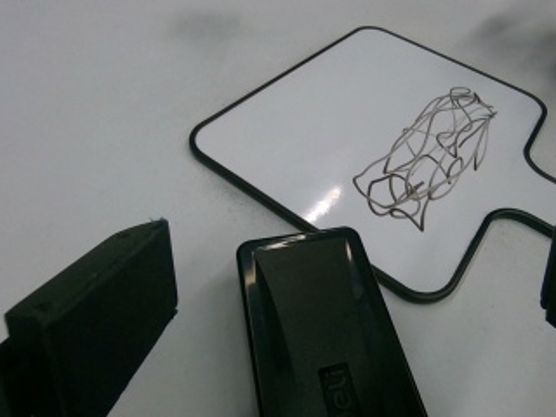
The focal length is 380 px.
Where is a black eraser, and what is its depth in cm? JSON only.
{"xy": [322, 332], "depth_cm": 12.6}
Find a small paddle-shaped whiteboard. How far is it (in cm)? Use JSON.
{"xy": [348, 113], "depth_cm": 24.1}
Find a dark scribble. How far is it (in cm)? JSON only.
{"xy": [426, 157], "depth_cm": 22.4}
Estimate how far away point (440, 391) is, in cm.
14.5
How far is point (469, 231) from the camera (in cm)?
19.2
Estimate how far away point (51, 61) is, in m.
0.25
